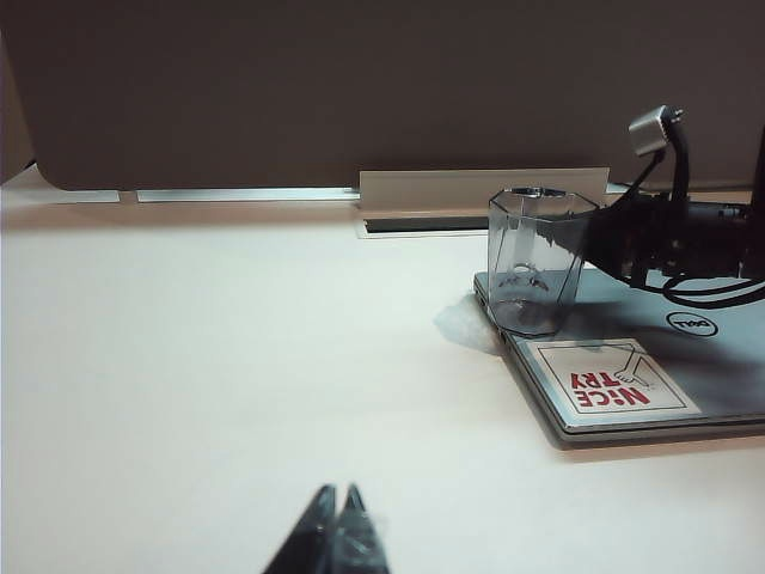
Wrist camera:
[request] Work out which of the round logo at pixel 691,323 and the white sticker at pixel 604,377 is closer to the camera.
[reply] the white sticker
[request] Before the grasp: does the cup at pixel 538,224 fit within a 5.8 in grip aperture? True or false?
[reply] true
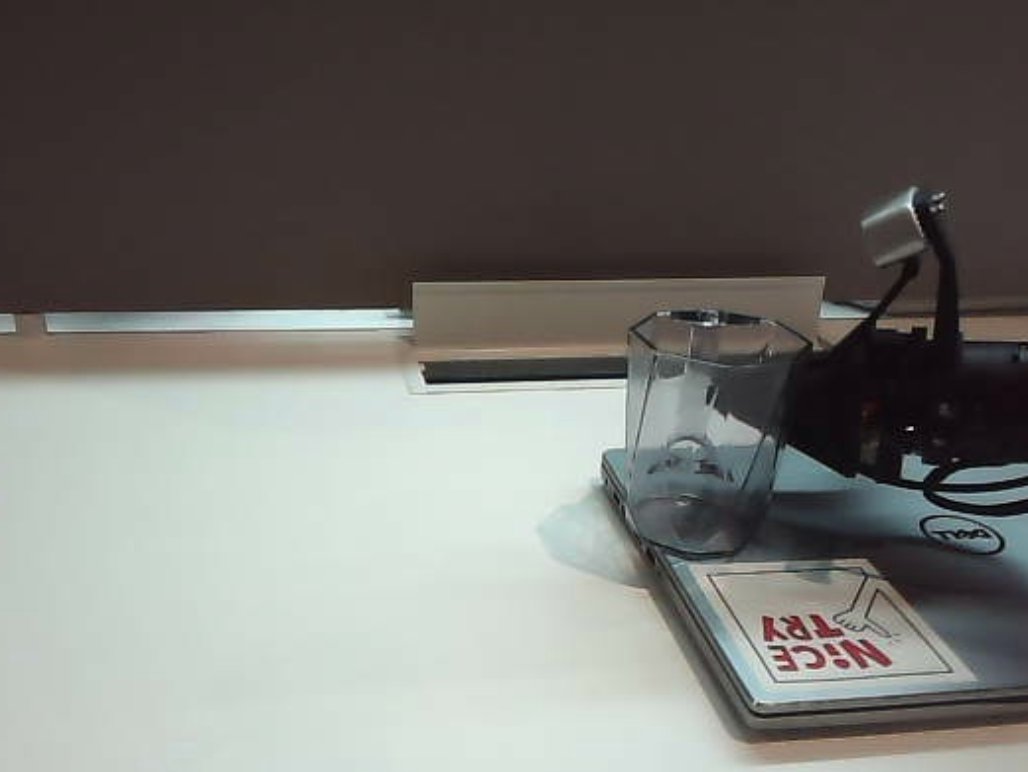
[request] Work out which of the white sticker at pixel 829,620 and the round logo at pixel 965,534 is closer to the camera.
[reply] the white sticker
